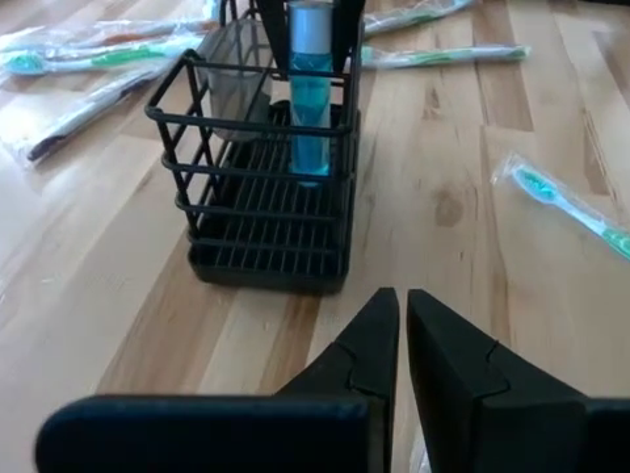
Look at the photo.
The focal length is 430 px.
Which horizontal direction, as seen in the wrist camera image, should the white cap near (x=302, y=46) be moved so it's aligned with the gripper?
Right.

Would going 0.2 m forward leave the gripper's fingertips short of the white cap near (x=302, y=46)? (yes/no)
No.

